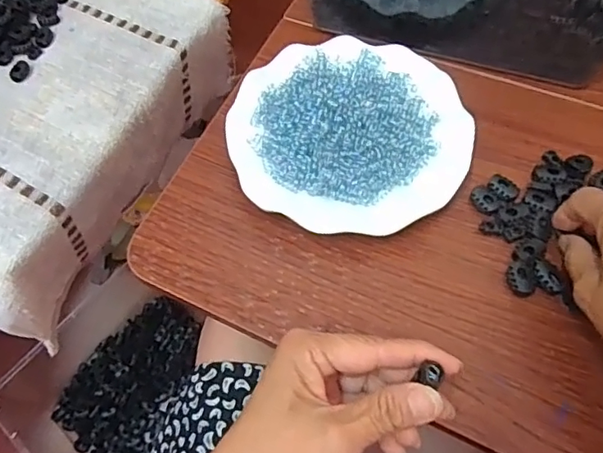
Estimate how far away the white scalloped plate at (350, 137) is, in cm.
42.5
